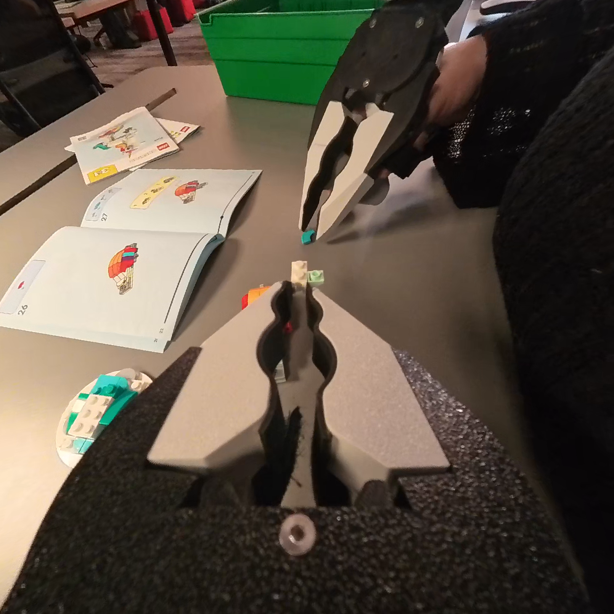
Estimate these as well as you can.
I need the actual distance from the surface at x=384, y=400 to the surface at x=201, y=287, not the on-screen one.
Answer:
About 21.2 cm
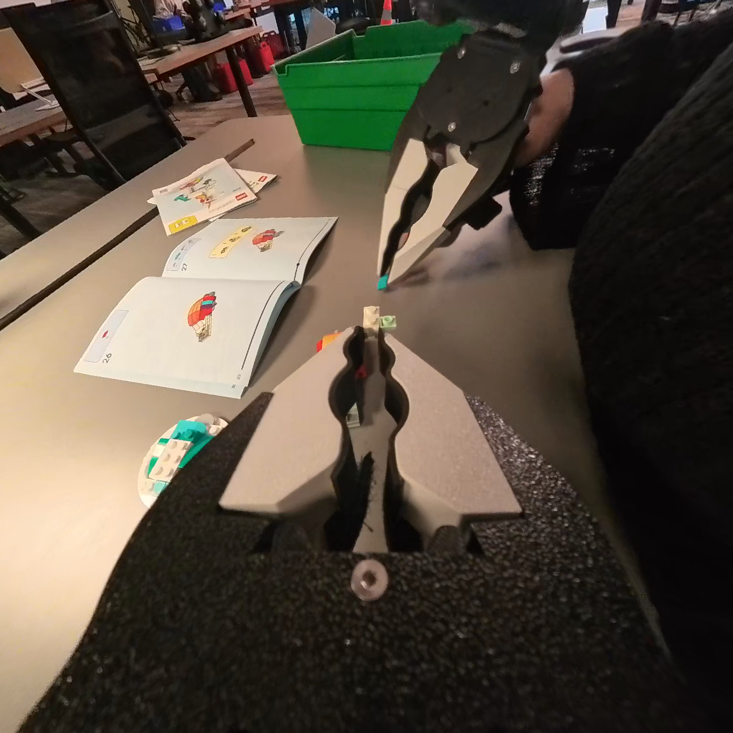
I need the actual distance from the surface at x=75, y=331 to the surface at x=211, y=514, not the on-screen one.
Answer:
About 36.2 cm
